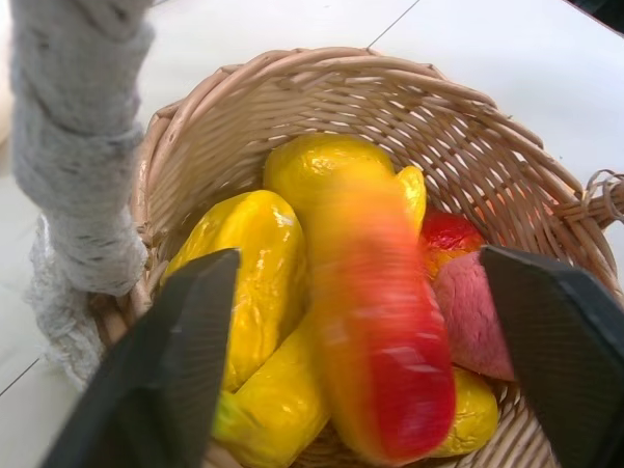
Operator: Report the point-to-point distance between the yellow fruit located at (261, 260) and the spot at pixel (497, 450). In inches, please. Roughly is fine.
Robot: The distance from the yellow fruit located at (261, 260) to the spot at pixel (497, 450) is 5 in.
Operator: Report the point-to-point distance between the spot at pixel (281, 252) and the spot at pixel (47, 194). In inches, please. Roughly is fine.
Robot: The distance from the spot at pixel (281, 252) to the spot at pixel (47, 194) is 4 in.
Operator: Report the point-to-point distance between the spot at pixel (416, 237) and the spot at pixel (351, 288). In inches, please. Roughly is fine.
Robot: The distance from the spot at pixel (416, 237) to the spot at pixel (351, 288) is 2 in.
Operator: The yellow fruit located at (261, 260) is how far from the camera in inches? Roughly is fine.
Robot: From the lens, the yellow fruit located at (261, 260) is about 7 in away.
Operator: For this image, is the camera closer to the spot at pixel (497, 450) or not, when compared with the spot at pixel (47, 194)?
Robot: no
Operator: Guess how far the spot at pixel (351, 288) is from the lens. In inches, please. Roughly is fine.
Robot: The scene depth at the spot at pixel (351, 288) is 6 in.
